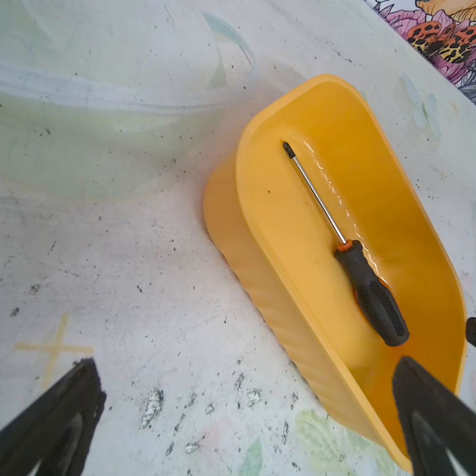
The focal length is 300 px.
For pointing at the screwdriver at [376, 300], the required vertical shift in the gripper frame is down.
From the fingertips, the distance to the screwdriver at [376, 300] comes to 21.3 centimetres.
